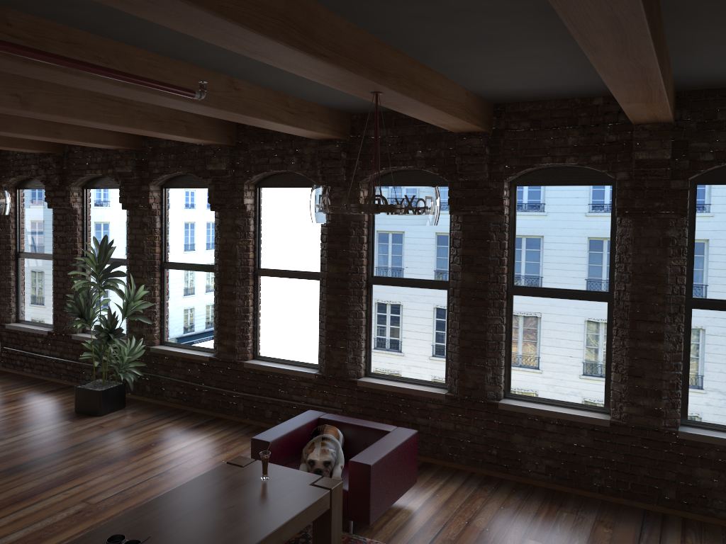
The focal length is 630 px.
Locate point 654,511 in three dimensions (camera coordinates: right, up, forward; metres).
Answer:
(2.37, -2.18, 5.11)

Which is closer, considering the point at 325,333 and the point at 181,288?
the point at 325,333

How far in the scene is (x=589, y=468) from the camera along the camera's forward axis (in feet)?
17.6

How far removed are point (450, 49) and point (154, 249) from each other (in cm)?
523

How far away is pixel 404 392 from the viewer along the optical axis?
617 cm

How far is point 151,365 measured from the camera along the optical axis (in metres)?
7.80

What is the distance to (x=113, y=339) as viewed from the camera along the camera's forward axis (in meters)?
7.11

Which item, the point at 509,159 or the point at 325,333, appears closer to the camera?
the point at 509,159

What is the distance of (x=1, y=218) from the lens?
30.2 feet

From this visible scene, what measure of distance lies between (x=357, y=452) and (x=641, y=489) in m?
2.36

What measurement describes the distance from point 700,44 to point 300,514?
12.0 feet

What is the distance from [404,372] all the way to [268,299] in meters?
1.82

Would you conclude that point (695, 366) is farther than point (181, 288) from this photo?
No

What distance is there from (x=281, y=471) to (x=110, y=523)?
1.19 m

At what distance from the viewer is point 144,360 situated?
7.87 meters

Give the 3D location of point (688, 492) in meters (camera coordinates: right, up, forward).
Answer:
(2.60, -2.00, 5.02)

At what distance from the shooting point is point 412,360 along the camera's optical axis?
6.31 metres

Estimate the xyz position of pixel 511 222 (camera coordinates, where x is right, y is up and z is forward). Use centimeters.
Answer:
(137, 19, 579)

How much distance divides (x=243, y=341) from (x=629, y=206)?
4.33 metres

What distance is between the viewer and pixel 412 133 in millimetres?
6012

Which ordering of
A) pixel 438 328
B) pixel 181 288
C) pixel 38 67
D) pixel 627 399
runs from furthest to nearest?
pixel 181 288 > pixel 438 328 > pixel 627 399 > pixel 38 67

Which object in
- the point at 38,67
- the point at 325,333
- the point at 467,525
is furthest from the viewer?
the point at 325,333

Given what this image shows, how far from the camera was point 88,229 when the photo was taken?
28.1 ft
